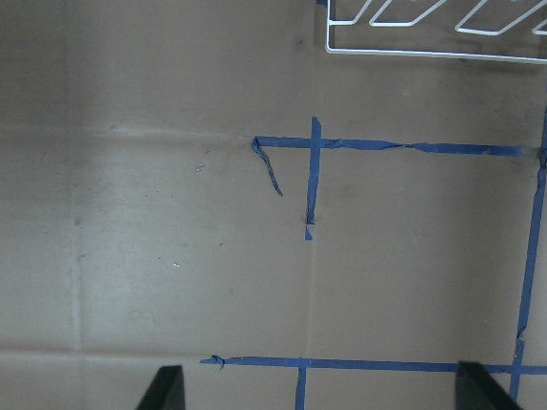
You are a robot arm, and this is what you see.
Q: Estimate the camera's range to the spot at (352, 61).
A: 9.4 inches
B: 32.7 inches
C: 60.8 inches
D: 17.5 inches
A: D: 17.5 inches
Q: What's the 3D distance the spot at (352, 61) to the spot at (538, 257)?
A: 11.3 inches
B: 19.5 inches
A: A: 11.3 inches
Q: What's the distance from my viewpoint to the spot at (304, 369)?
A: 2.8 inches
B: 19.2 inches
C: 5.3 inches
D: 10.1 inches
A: B: 19.2 inches
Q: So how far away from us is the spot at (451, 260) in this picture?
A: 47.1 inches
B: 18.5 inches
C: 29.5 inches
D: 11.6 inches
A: B: 18.5 inches
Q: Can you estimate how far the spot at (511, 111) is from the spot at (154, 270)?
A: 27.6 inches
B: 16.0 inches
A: B: 16.0 inches
